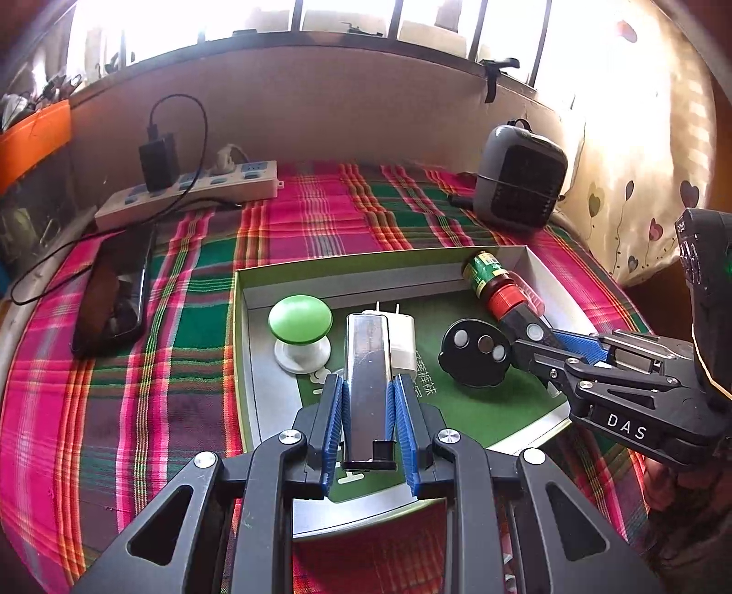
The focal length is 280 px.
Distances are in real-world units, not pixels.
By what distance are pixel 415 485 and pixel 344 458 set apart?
0.04 m

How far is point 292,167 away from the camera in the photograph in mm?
370

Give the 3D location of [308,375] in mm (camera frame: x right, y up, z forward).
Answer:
(-32, -37, 154)

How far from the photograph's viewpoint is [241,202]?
285mm

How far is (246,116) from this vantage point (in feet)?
1.00

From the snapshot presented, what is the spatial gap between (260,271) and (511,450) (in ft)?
0.61

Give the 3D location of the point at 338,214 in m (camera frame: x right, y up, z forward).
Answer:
(-0.028, 0.102, 0.285)

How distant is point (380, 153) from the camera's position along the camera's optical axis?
0.40 m

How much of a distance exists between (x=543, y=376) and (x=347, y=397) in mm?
112

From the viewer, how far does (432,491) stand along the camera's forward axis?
6.4 centimetres

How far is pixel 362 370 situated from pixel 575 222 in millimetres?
611

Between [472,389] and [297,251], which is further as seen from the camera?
[297,251]

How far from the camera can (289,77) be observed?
281mm

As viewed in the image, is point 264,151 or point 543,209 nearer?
point 543,209

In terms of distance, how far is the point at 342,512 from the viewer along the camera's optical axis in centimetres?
10.5

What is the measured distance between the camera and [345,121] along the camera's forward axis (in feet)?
1.15

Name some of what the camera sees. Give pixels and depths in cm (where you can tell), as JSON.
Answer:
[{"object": "green-topped knob", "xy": [300, 320], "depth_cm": 14.1}, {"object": "shallow box", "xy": [256, 283], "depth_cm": 16.8}, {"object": "black phone", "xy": [115, 292]}, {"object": "power strip", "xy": [196, 191], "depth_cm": 25.9}, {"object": "red-capped bottle", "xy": [492, 283], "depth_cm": 19.3}, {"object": "silver bar", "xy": [366, 366], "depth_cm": 12.8}]

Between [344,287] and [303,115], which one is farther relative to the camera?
[303,115]
